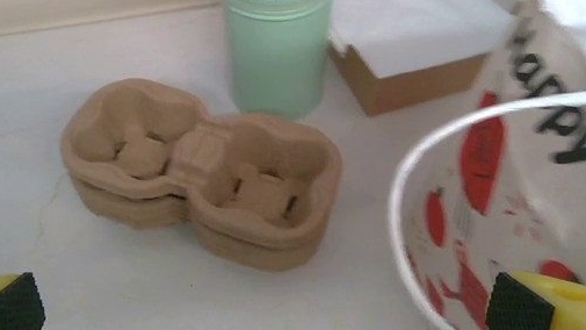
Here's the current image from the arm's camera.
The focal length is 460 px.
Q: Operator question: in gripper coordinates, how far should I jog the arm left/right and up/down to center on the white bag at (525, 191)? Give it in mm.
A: 108 mm right; 31 mm down
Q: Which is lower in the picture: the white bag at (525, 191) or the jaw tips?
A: the jaw tips
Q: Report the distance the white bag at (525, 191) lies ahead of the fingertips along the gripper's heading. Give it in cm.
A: 8.5 cm
